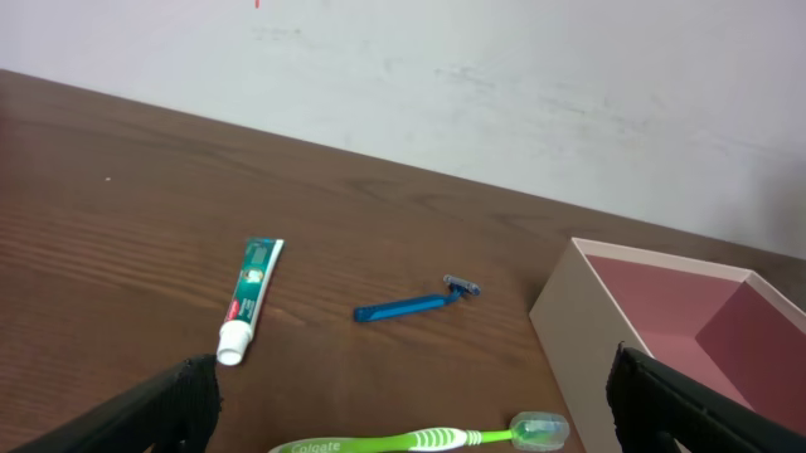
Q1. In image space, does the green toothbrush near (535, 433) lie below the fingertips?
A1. Yes.

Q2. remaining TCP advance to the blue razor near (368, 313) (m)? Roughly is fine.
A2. 0.20 m along the approach axis.

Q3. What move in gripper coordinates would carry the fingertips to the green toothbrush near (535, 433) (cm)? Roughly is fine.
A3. It's 9 cm right, 17 cm down and 11 cm forward.

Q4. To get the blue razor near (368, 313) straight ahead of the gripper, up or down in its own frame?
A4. To aim directly at the blue razor near (368, 313), the end effector must shift, in its own frame, down.

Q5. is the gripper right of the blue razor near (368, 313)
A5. yes

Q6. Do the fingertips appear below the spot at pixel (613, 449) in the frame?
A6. No.

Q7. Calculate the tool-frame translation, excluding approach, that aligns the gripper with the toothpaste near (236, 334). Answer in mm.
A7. The alignment correction needed for the toothpaste near (236, 334) in the tool frame is 111 mm left and 108 mm down.

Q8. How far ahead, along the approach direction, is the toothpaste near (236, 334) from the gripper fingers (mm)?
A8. The toothpaste near (236, 334) is 139 mm ahead.

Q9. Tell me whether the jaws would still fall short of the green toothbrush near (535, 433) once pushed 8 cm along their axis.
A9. yes

